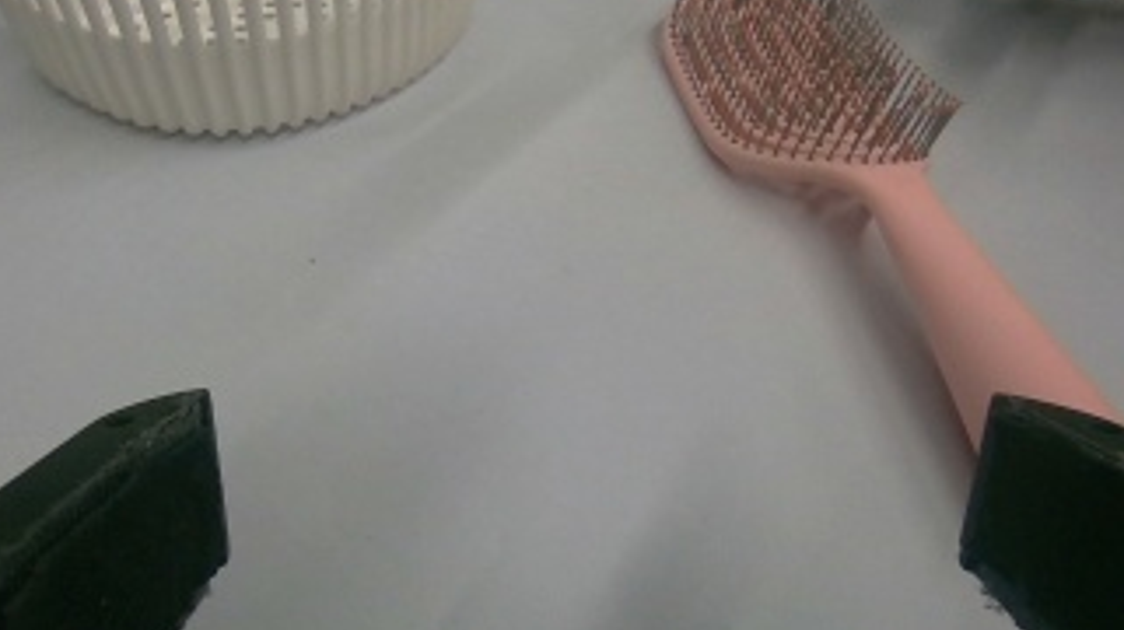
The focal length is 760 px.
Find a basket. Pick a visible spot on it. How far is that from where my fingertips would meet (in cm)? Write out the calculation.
Where the fingertips would meet: pixel (590, 418), depth ≈ 11.4 cm
Basket: pixel (225, 33), depth ≈ 19.2 cm
Ahead = object depth − fingertip depth = 19.2 − 11.4 = 7.8 cm
Right of the fingertips ≈ -8.6 cm
Down from the fingertips ≈ -9.2 cm
Total distance = √(ahead² + right² + down²) = √(7.8² + (-8.6)² + (-9.2)²) = 14.8 cm
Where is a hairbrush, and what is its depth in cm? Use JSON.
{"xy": [873, 176], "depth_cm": 21.2}
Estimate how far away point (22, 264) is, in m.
0.186
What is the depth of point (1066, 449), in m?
0.076
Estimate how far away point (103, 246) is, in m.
0.192
